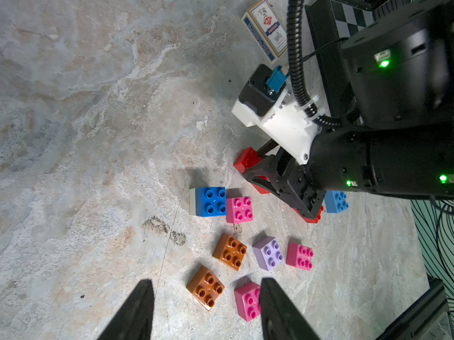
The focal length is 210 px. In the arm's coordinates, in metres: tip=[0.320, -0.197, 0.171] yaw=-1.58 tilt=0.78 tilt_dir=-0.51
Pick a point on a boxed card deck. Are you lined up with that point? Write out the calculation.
Boxed card deck: pixel (266, 28)
Where the gripper would land if it went straight down: (143, 243)
Gap right in the picture ≈ 0.191 m
Gap up in the picture ≈ 0.330 m
Picture right, in the arm's axes = (cos(yaw), sin(yaw)) = (cos(-1.58), sin(-1.58)) = (-0.009, -1.000)
Picture up, in the arm's axes = (-sin(yaw), cos(yaw)) = (1.000, -0.009)
Move = gap right × picture right + gap up × picture up = 0.191 × (-0.009, -1.000) + 0.330 × (1.000, -0.009) = (0.328, -0.194) m
Target = tip + move = (0.320, -0.197) + (0.328, -0.194) = (0.648, -0.391) m
Distance to move = √(0.328² + (-0.194)²) = 0.381 m
Lined up (within 0.02 m)? 0.381 ≥ 0.02, so no
